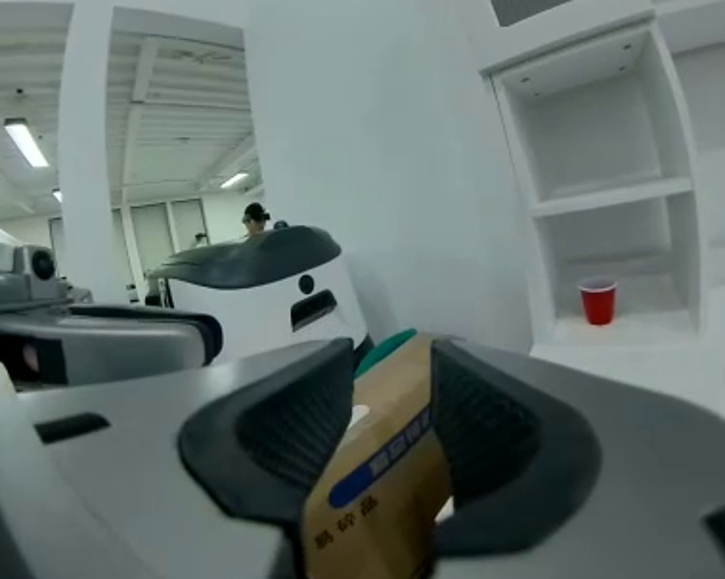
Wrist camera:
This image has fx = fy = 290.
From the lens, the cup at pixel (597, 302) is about 44cm away.
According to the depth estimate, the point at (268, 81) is 121cm from the camera.
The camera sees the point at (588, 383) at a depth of 7cm.
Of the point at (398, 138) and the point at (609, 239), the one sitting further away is the point at (398, 138).
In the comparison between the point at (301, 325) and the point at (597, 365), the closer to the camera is the point at (597, 365).
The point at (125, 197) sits 472cm from the camera.
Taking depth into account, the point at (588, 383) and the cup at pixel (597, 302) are 51cm apart.
